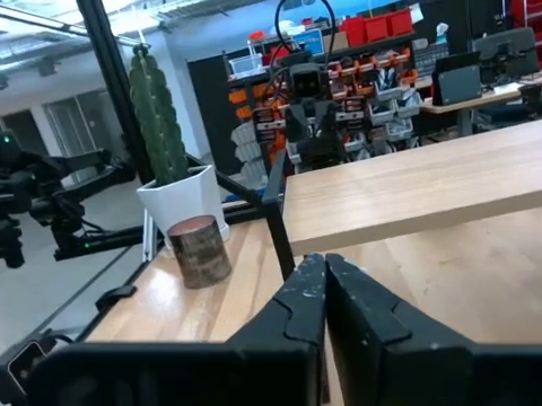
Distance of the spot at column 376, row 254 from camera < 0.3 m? No.
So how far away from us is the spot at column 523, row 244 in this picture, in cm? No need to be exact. 44
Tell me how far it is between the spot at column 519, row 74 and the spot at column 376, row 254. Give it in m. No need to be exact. 2.85
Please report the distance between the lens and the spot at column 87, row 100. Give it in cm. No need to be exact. 482
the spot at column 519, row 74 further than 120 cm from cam Yes.
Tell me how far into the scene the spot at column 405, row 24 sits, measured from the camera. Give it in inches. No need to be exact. 85
